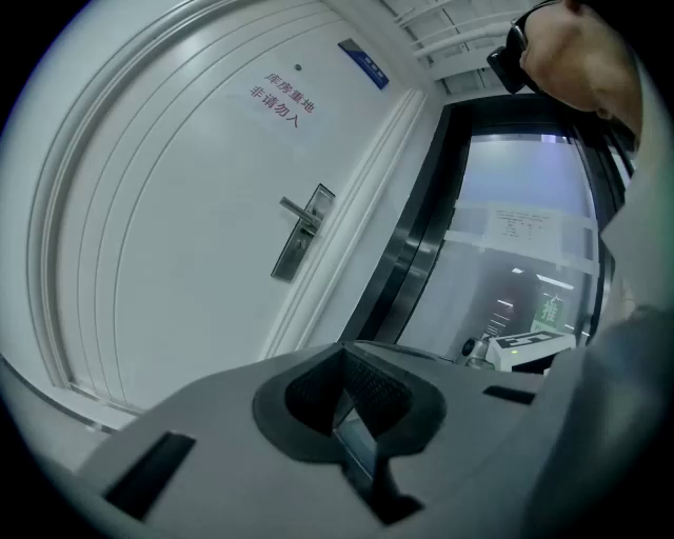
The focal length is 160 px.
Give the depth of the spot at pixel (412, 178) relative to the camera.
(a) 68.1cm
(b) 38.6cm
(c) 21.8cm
a
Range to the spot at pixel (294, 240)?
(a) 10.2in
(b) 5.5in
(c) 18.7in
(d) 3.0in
c
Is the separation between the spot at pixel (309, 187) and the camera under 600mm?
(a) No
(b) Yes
b
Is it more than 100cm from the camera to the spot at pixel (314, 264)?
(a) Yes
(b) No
b
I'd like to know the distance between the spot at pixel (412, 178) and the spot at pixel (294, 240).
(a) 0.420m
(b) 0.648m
b
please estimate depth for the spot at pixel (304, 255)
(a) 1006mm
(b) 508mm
b
